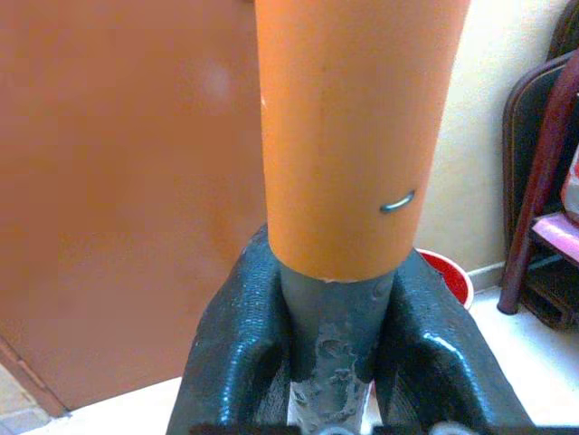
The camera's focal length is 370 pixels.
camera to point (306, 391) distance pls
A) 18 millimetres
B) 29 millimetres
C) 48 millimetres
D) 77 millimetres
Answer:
D
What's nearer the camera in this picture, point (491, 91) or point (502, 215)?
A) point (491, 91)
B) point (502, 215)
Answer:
A
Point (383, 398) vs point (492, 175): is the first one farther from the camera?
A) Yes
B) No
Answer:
B
